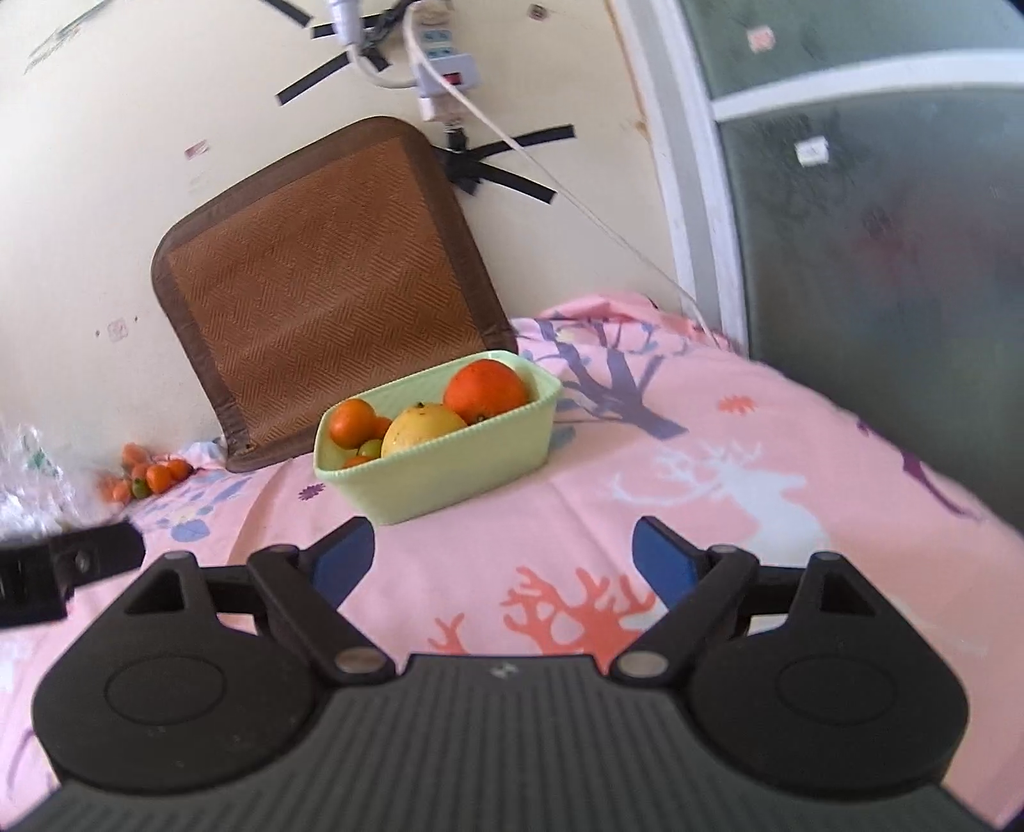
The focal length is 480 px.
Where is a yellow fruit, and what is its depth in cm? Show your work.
Location: (421, 423)
Edge pixels: (385, 436), (452, 411)
Size in the image = sqrt((452 - 385)^2 + (436 - 411)^2) = 72 px
Physical size ≈ 4.7 cm
Distance from the camera = focal length * physical size / size in the image = 480 * 4.7 / 72 = 31.3 cm
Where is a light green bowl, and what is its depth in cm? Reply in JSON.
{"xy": [442, 472], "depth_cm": 28.9}
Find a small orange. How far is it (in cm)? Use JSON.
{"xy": [158, 478], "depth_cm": 48.0}
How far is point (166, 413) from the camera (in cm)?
53.7
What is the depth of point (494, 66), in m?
0.46
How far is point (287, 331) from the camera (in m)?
0.52
